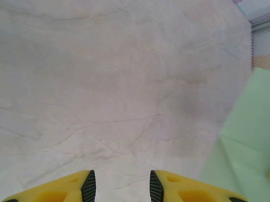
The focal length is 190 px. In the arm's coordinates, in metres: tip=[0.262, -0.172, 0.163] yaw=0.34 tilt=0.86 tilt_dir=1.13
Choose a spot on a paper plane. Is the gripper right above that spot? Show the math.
Paper plane: at (248, 146)
Going straight down, the gripper lands at: (38, 152)
Error right in the picture ≈ 0.215 m
Error up in the picture ≈ 0.002 m
Picture right, in the arm's axes = (cos(yaw), sin(yaw)) = (cos(0.34), sin(0.34)) = (0.943, 0.333)
Picture up, in the arm's axes = (-sin(yaw), cos(yaw)) = (-0.333, 0.943)
Move = error right · picture right + error up · picture up = 0.215 · (0.943, 0.333) + 0.002 · (-0.333, 0.943) = (0.202, 0.073) m
Goal = tip + move = (0.262, -0.172) + (0.202, 0.073) = (0.464, -0.099) m
Distance to move = √(0.202² + 0.073²) = 0.215 m
Lined up (within 0.02 m)? 0.215 ≥ 0.02, so no
